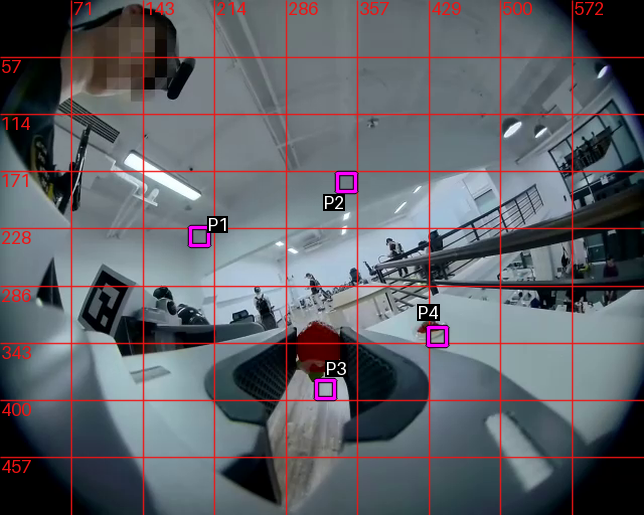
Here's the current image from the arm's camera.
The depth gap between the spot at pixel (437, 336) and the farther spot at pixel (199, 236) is 2.4 meters.
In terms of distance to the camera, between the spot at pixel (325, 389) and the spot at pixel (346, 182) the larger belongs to the spot at pixel (346, 182).
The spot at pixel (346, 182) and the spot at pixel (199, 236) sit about 3.4 meters from each other.
